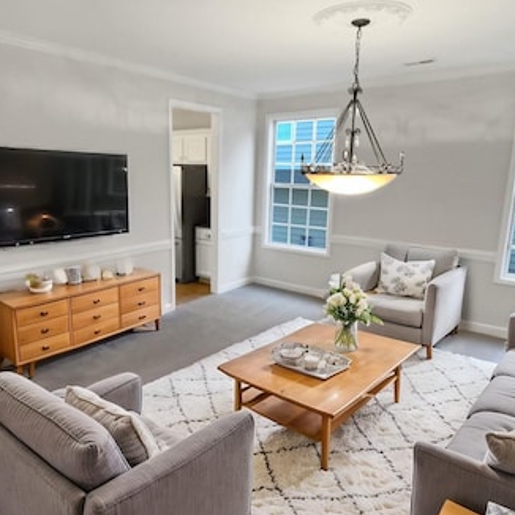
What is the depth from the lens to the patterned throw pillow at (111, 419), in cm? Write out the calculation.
Edge pixels: (78, 386), (153, 457)
Real size across the view ≈ 35.1 cm
Size in pixels = sqrt((153 - 78)^2 + (457 - 386)^2) = 103 px
Focal length ≈ 430 px
Depth = focal length * real size / size in pixels = 430 * 35.1 / 103 = 146.5 cm
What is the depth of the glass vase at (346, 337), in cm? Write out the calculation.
Edge pixels: (352, 323), (352, 353)
Real size across the view ≈ 20.5 cm
Size in pixels = 353 - 323 = 30 px
Depth = focal length * real size / size in pixels = 430 * 20.5 / 30 = 293.8 cm
